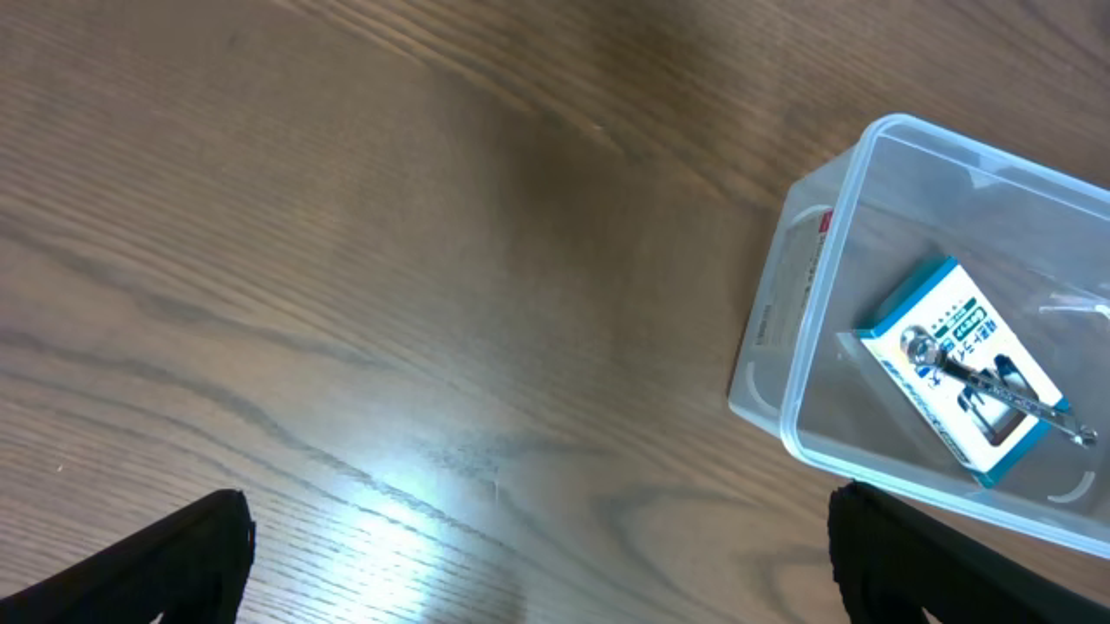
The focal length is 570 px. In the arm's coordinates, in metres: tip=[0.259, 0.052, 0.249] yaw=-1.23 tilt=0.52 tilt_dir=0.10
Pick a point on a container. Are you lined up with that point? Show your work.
Container: at (930, 196)
Spot straight below the gripper: (499, 387)
Error right in the picture ~ 0.275 m
Error up in the picture ~ 0.126 m
Picture right, in the arm's axes = (cos(yaw), sin(yaw)) = (cos(-1.23), sin(-1.23)) = (0.334, -0.942)
Picture up, in the arm's axes = (-sin(yaw), cos(yaw)) = (0.942, 0.334)
Move = error right * picture right + error up * picture up = 0.275 * (0.334, -0.942) + 0.126 * (0.942, 0.334) = (0.211, -0.217) m
Target = tip + move = (0.259, 0.052) + (0.211, -0.217) = (0.470, -0.165) m
Distance to move = sqrt(0.211**2 + (-0.217)**2) = 0.303 m
Lined up (within 0.02 m)? 0.303 >= 0.02, so no
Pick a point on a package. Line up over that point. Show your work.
Package: at (939, 304)
Spot straight below the gripper: (499, 387)
Error right in the picture ~ 0.273 m
Error up in the picture ~ 0.056 m
Picture right, in the arm's axes = (cos(yaw), sin(yaw)) = (cos(-1.23), sin(-1.23)) = (0.334, -0.942)
Picture up, in the arm's axes = (-sin(yaw), cos(yaw)) = (0.942, 0.334)
Move = error right * picture right + error up * picture up = 0.273 * (0.334, -0.942) + 0.056 * (0.942, 0.334) = (0.144, -0.238) m
Target = tip + move = (0.259, 0.052) + (0.144, -0.238) = (0.403, -0.186) m
Distance to move = sqrt(0.144**2 + (-0.238)**2) = 0.278 m
Lined up before the move (within 0.02 m)? 0.278 >= 0.02, so no
